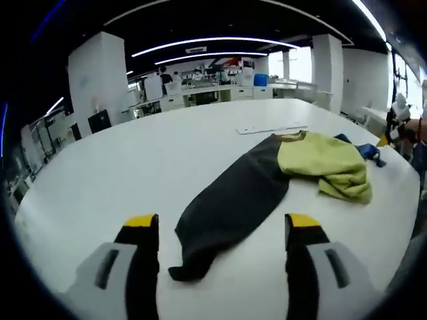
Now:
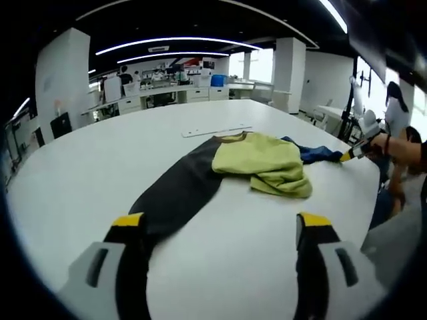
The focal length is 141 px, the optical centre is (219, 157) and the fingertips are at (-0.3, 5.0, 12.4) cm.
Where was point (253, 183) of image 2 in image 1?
[322, 186]
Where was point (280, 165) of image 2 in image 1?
[348, 167]
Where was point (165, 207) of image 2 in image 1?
[230, 209]
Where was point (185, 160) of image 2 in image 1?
[247, 158]
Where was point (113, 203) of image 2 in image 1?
[163, 200]
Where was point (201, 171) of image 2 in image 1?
[266, 170]
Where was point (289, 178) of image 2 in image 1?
[355, 181]
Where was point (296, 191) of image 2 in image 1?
[360, 195]
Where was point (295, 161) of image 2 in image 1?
[361, 163]
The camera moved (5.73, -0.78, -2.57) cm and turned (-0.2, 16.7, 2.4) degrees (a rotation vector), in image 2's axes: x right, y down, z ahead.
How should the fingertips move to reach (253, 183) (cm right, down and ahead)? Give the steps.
Match in image 1: (322, 186)
Lens distortion: too large to triangulate
Depth ≈ 28.6 cm
Right of the camera ≈ 7.1 cm
Down from the camera ≈ 5.5 cm
From the fingertips = (right, down, depth) - fingertips = (7.1, 5.5, 28.6) - (-0.3, 5.0, 12.4) = (7.4, 0.5, 16.2) cm
Between the fingers? no
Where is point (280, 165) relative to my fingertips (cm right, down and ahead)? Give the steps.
Match in image 1: (348, 167)
Lens distortion: too large to triangulate
Depth ≈ 27.4 cm
Right of the camera ≈ 12.7 cm
Down from the camera ≈ 1.6 cm
From the fingertips = (right, down, depth) - fingertips = (12.7, 1.6, 27.4) - (-0.3, 5.0, 12.4) = (13.0, -3.4, 15.0) cm
Between the fingers? no
